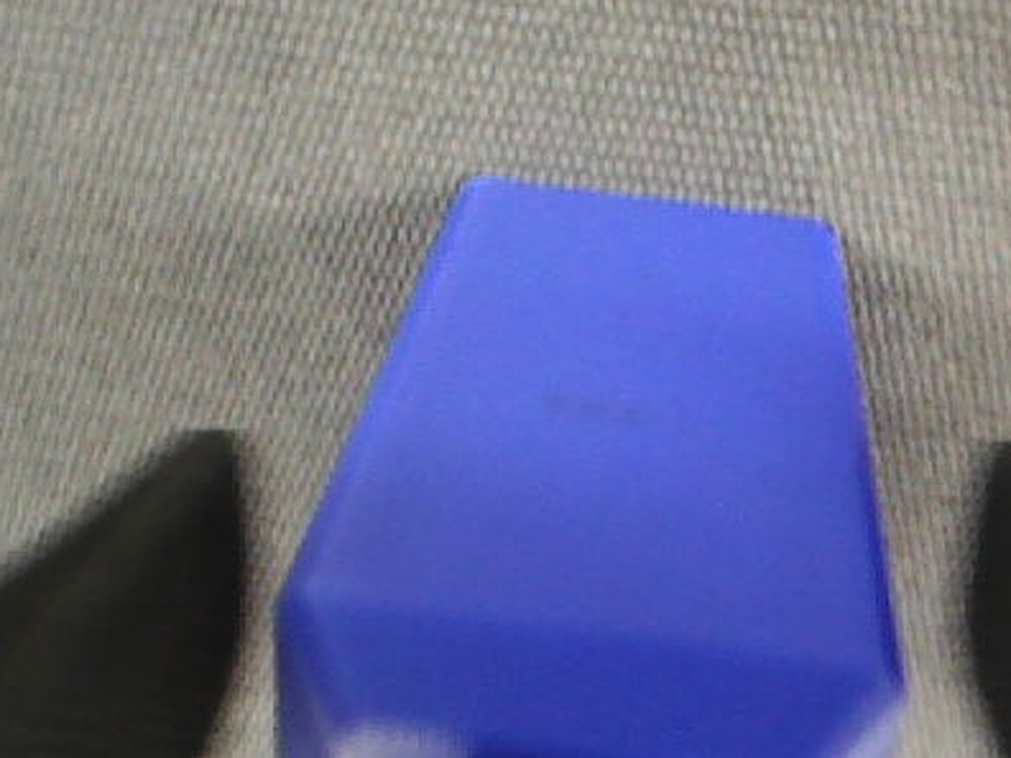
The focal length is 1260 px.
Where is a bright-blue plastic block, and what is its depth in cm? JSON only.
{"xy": [588, 639], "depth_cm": 8.8}
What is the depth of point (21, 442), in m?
0.182
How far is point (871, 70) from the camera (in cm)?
14.3
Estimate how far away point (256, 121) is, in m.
0.155
